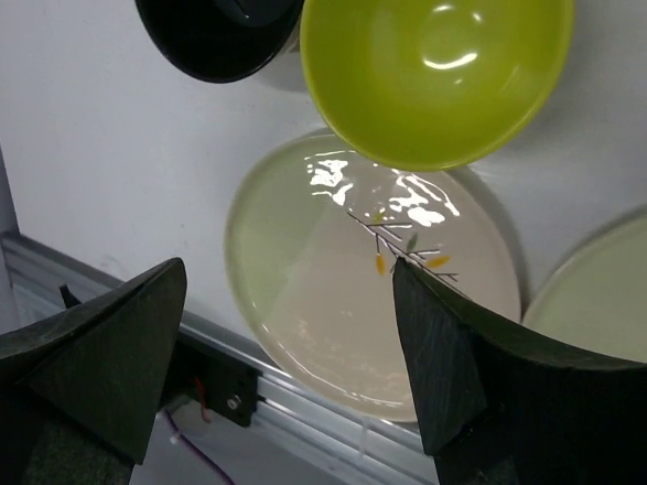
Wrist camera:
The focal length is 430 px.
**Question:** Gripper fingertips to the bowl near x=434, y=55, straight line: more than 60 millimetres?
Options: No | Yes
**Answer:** Yes

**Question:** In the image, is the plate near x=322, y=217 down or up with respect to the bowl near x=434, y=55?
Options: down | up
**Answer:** down

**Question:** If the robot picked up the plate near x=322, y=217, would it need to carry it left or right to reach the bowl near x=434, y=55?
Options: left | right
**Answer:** right

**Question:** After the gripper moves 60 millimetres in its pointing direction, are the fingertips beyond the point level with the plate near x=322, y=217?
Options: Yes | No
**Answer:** No

